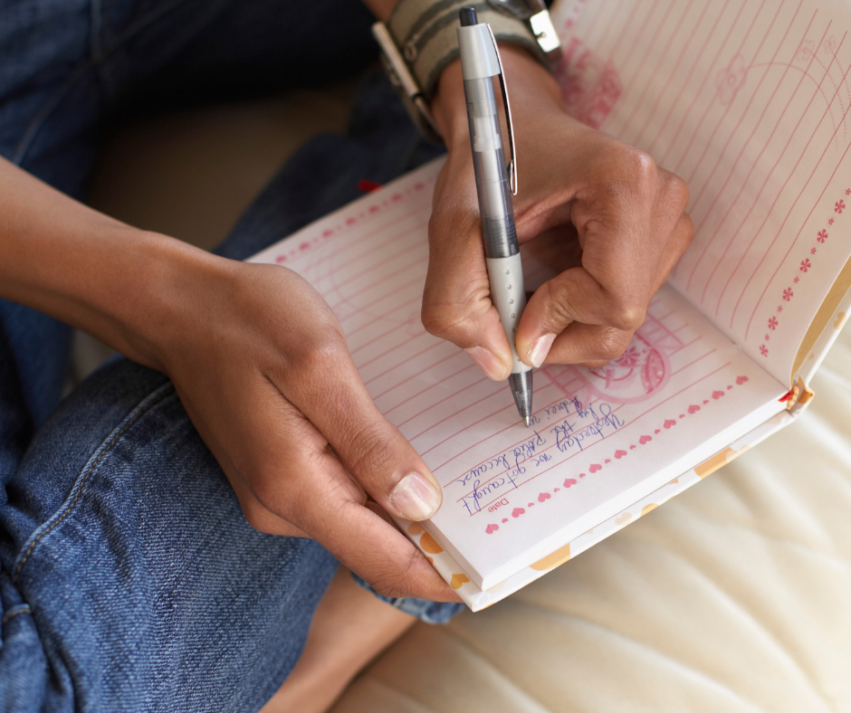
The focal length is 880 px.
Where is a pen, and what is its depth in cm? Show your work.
Pixel: (494, 188)
Endpoints: (473, 7), (527, 423)
Size in the image = sqrt((527 - 473)**2 + (423 - 7)**2) = 419 px
Actual size ~ 13.3 cm
Distance from the camera = focal length * actual size / size in the image = 880 * 13.3 / 419 = 27.9 cm
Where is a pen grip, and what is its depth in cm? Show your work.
Pixel: (508, 299)
Endpoints: (502, 258), (518, 373)
Size in the image = sqrt((518 - 502)**2 + (373 - 258)**2) = 116 px
Actual size ~ 3.8 cm
Distance from the camera = focal length * actual size / size in the image = 880 * 3.8 / 116 = 28.8 cm
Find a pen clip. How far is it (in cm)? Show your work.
Pixel: (507, 118)
Endpoints: (489, 23), (516, 194)
Size in the image = sqrt((516 - 489)**2 + (194 - 23)**2) = 173 px
Actual size ~ 5.7 cm
Distance from the camera = focal length * actual size / size in the image = 880 * 5.7 / 173 = 29.0 cm
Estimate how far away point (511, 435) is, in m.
0.302
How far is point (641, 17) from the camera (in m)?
0.342
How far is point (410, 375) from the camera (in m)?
0.324
